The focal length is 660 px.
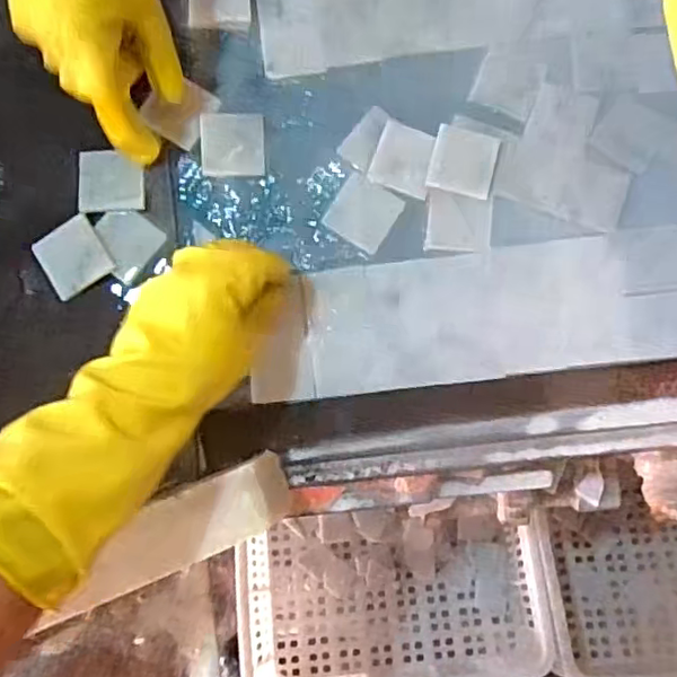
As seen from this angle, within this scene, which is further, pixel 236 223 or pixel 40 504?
pixel 236 223

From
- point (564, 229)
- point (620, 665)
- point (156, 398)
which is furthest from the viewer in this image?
point (620, 665)

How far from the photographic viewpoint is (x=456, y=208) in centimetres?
50.7

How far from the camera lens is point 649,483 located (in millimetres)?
568

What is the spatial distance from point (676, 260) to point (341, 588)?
773 mm

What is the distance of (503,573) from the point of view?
1.046 m

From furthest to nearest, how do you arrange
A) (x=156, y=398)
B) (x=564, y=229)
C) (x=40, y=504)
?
(x=564, y=229), (x=156, y=398), (x=40, y=504)

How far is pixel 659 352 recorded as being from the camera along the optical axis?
1.612 ft

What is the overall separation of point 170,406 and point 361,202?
8.63 inches

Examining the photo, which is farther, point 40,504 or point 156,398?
point 156,398

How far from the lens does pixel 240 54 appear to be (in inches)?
20.52

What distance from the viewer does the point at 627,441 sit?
50.1cm

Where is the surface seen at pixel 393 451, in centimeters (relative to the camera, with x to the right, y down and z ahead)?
(4.3, 8.9, 52.0)

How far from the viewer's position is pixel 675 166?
489mm

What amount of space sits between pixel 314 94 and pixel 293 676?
85.8 centimetres

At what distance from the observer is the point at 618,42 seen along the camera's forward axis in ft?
1.640

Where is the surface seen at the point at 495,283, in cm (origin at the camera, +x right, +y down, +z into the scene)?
(12.1, -4.2, 50.3)

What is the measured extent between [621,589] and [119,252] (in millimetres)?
931

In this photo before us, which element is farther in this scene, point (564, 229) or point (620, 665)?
point (620, 665)

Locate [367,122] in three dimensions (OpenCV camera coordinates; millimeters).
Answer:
(23, -168, 515)

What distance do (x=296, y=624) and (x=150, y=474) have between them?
0.739 metres

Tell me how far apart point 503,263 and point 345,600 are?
0.736m

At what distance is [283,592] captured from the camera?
1.064m
